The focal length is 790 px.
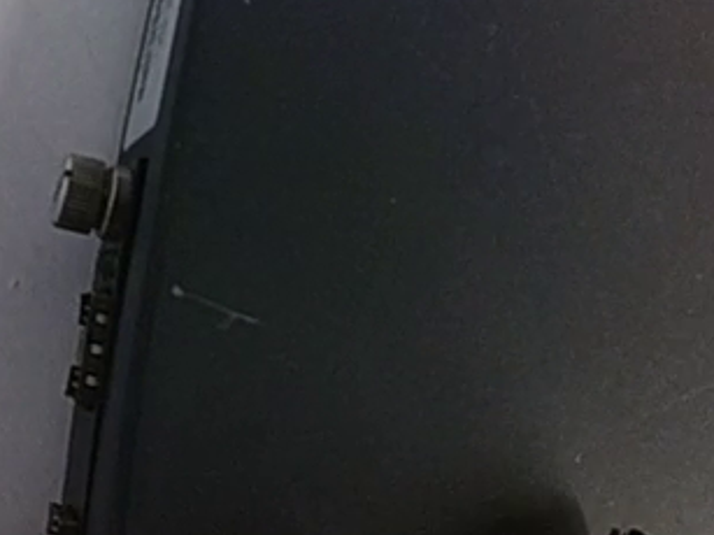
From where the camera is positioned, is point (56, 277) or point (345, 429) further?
point (56, 277)

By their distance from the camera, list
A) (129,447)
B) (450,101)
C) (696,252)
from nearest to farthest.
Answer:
(129,447)
(450,101)
(696,252)

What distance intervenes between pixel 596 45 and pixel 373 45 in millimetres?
40

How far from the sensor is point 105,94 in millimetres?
121

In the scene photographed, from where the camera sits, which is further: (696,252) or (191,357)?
(696,252)

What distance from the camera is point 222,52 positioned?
0.277 ft

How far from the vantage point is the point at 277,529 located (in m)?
0.085

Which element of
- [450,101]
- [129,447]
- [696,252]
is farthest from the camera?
[696,252]

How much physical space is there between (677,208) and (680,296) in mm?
14

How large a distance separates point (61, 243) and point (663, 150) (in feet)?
0.313

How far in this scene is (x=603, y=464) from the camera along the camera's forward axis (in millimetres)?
109

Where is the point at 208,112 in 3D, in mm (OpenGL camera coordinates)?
(-16, 17, -83)

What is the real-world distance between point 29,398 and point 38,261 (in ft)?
0.070

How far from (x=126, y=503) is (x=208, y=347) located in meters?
0.019

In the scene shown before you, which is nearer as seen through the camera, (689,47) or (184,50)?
(184,50)

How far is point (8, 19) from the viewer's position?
11.3 centimetres

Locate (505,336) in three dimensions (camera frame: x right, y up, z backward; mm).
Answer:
(19, -9, -101)

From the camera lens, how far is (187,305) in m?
0.081

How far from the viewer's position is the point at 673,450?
0.116m

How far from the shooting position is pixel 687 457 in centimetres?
11.8

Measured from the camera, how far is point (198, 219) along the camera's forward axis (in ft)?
0.270

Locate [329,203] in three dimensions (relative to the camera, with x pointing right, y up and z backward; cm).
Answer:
(-0.3, 0.7, -9.0)
